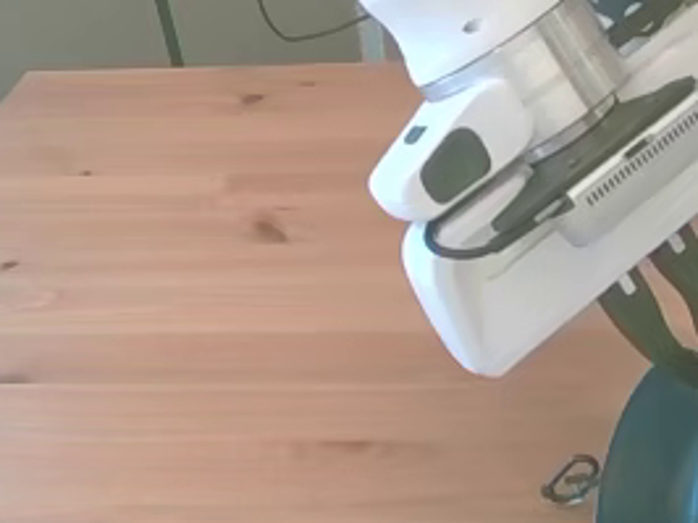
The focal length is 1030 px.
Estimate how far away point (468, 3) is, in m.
0.432
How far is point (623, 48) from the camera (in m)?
0.493
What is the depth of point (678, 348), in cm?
49.7
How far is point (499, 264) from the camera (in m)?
0.460
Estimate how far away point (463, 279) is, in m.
0.452
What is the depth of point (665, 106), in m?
0.488
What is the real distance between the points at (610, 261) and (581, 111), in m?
0.078
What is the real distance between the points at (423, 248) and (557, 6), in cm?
11.8
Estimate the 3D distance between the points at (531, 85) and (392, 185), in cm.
7.4
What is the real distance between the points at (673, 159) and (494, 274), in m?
0.102
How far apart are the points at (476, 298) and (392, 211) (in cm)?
5.4
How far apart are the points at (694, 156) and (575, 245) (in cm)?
7.3
